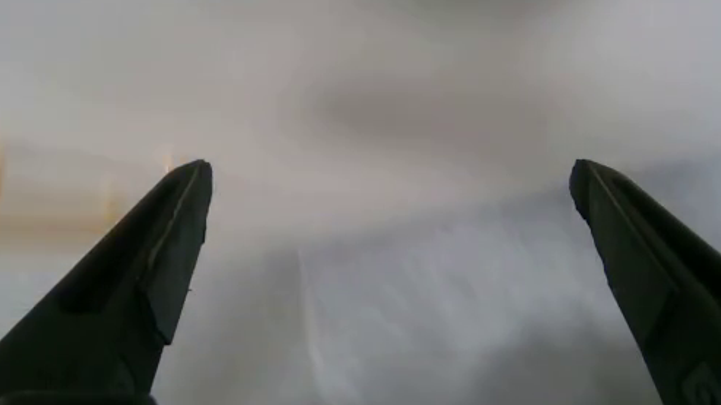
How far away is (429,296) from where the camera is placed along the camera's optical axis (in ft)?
2.952

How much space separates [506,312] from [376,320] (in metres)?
0.273

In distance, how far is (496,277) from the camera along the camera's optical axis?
0.818 metres

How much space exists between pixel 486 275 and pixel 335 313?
35.6 centimetres

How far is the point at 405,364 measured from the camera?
93.3 cm

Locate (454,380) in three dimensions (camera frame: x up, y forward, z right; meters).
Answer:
(-0.319, 0.871, 0.167)

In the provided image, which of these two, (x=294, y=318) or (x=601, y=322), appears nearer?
(x=601, y=322)

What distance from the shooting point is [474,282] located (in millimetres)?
843

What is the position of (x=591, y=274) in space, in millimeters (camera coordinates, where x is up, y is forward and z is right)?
(-107, 724, 346)

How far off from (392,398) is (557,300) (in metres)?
0.388

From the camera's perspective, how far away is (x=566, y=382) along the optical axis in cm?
75.4

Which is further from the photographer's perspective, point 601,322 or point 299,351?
point 299,351

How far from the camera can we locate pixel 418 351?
91.4 cm

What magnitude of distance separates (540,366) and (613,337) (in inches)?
4.93

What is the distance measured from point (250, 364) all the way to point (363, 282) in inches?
10.47

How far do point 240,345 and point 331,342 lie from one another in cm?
21.8

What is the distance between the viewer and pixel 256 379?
0.912m

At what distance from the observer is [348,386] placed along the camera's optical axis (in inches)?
40.00

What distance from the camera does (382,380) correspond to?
3.167ft

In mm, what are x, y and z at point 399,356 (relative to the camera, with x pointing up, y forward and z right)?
(-296, 939, 76)
